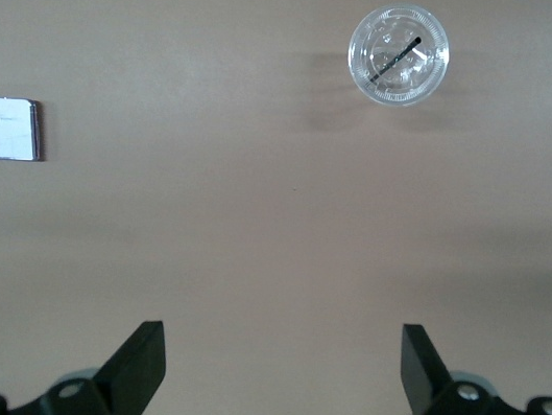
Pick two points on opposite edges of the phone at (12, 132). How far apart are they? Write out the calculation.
True size ≈ 8.6 cm
Opposite edges: (12, 98), (12, 159)
Size in the image = 159 - 98 = 61 px
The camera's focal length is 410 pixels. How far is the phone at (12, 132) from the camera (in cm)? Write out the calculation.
Distance = focal length × true size / size in the image = 410 × 8.6 / 61 = 57.8 cm
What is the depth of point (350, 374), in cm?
60.7
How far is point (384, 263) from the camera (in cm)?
57.7
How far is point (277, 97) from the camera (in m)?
0.553
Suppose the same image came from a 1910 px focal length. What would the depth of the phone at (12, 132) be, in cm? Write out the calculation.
Distance = focal length × true size / size in the image = 1910 × 8.6 / 61 = 269.3 cm
